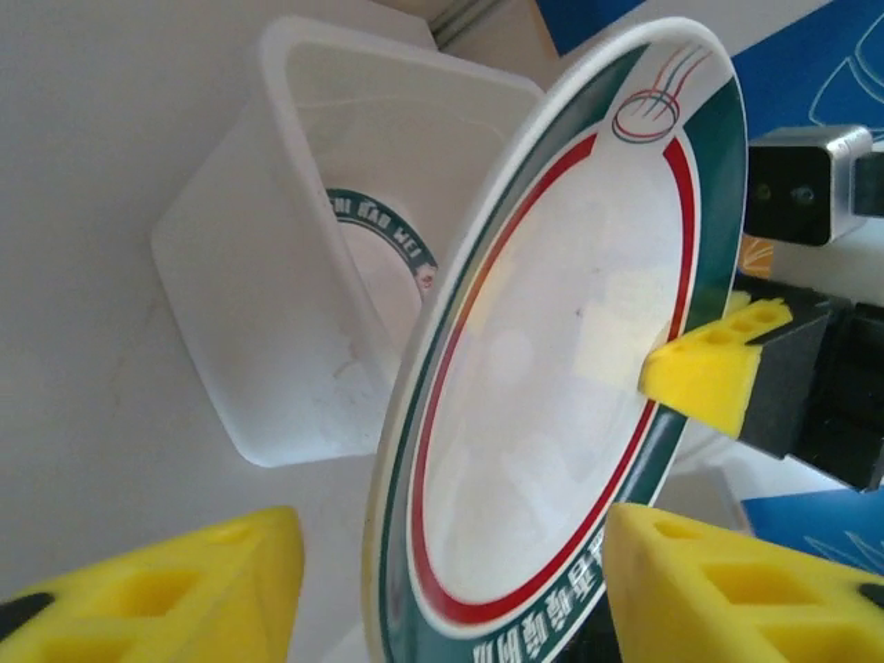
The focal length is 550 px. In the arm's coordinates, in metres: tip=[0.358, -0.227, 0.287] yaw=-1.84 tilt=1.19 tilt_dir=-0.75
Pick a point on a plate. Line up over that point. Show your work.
Plate: pixel (597, 252)
Going straight down, the gripper lands at: (20, 600)
Offset right in the image ~ 0.051 m
Offset up in the image ~ 0.083 m
Image right, in the arm's axes = (cos(yaw), sin(yaw)) = (cos(-1.84), sin(-1.84)) = (-0.266, -0.964)
Image up, in the arm's axes = (-sin(yaw), cos(yaw)) = (0.964, -0.266)
Move = offset right * image right + offset up * image up = 0.051 * (-0.266, -0.964) + 0.083 * (0.964, -0.266) = (0.066, -0.071) m
Target = tip + move = (0.358, -0.227) + (0.066, -0.071) = (0.424, -0.298) m
Distance to move = sqrt(0.066**2 + (-0.071)**2) = 0.097 m
Lined up before moving (within 0.02 m)? 0.097 >= 0.02, so no
